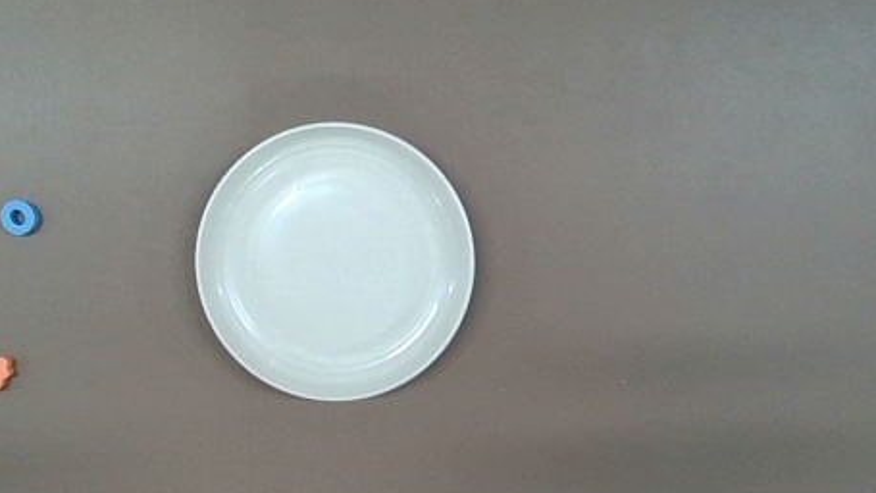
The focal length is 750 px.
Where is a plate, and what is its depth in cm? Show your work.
Position in the image: (335, 243)
Opposite edges: (195, 261), (472, 261)
Span in pixels = 472 - 195 = 277 px
Real span ~ 19.7 cm
Distance = focal length * real span / span in pixels = 750 * 19.7 / 277 = 53.3 cm
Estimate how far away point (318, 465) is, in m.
0.582
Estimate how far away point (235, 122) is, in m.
0.535
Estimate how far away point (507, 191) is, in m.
0.545
